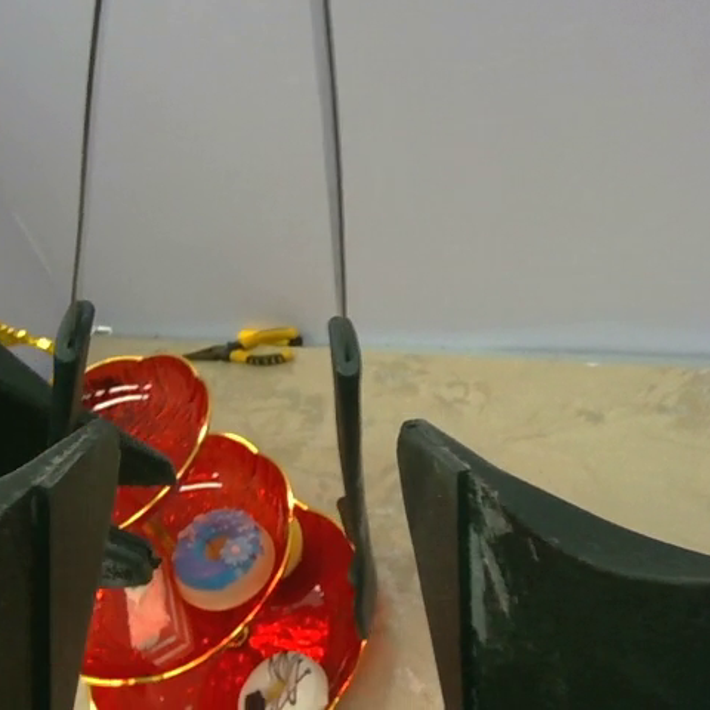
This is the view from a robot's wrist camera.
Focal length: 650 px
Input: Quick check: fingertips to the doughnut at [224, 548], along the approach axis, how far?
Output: Looks like 83 mm.
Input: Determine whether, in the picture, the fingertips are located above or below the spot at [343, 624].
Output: The fingertips appear above the spot at [343, 624] in the picture.
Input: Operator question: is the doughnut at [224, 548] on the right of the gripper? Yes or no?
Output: No
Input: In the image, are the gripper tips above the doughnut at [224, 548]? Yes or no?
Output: Yes.
